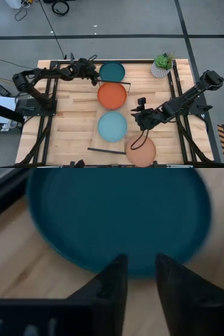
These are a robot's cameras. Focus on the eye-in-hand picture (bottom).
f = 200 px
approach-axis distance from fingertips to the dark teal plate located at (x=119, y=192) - 0.121 m
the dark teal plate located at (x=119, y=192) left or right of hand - left
